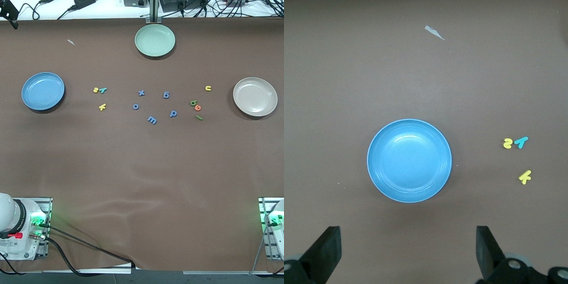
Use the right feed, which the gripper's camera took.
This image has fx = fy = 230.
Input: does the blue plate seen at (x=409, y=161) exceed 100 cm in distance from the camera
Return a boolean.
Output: false
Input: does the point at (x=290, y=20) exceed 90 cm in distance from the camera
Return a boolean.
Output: false
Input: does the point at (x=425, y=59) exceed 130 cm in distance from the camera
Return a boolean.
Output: false
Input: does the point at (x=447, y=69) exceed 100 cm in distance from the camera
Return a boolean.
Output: false
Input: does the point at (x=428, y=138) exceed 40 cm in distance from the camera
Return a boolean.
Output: true
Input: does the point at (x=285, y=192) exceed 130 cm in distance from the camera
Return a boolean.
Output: false
